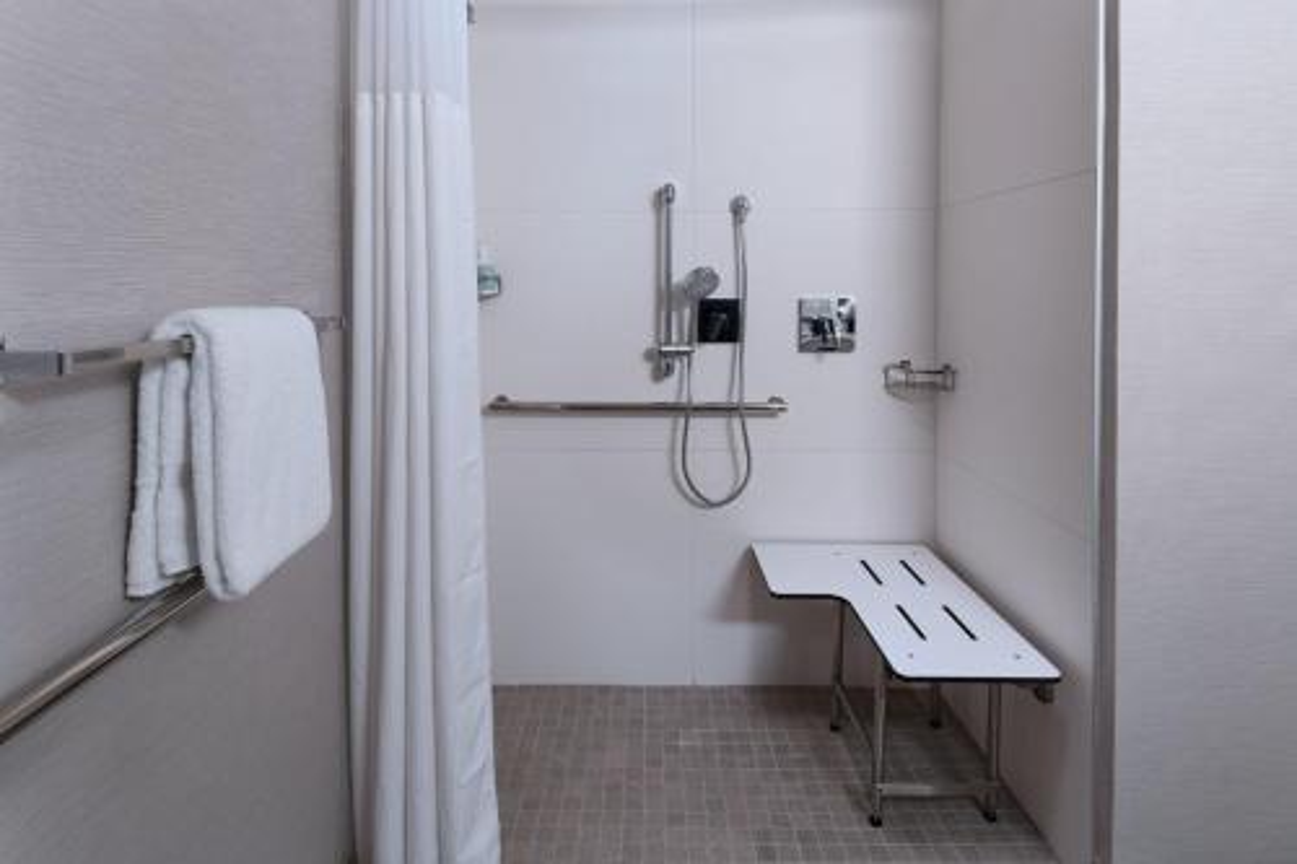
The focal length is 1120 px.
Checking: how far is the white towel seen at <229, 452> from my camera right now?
approximately 1.8 m
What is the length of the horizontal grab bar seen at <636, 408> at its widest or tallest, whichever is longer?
approximately 1.0 m
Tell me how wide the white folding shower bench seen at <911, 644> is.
approximately 0.5 m
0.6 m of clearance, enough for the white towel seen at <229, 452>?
yes
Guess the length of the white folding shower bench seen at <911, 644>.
approximately 0.8 m
